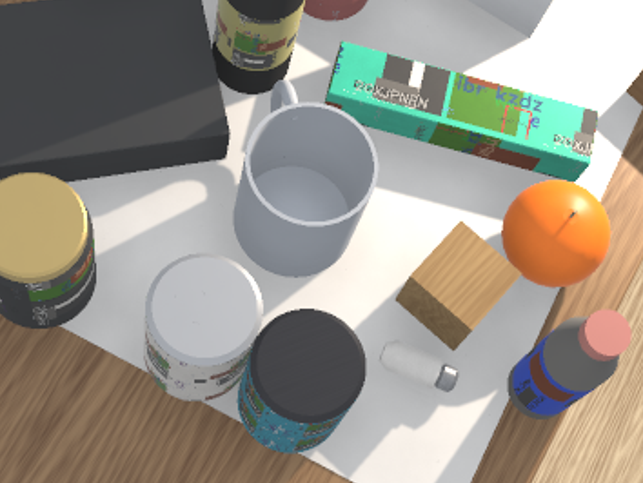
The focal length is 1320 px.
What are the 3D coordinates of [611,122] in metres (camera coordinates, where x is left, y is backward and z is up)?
(-0.229, -1.040, 0.094)

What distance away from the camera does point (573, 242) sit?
3.035 feet

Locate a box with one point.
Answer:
[462,113]

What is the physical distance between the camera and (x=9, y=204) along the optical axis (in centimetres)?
83.2

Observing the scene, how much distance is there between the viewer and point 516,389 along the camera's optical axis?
93.5cm

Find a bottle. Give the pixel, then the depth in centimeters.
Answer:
[569, 364], 84.4 centimeters

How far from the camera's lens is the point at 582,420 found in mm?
1772

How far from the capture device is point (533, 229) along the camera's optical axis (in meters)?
0.930

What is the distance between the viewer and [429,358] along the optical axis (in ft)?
3.061

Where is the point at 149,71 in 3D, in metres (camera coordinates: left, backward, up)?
(0.123, -0.949, 0.122)

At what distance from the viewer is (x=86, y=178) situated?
96.3 centimetres

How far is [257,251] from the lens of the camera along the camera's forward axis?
0.939 metres
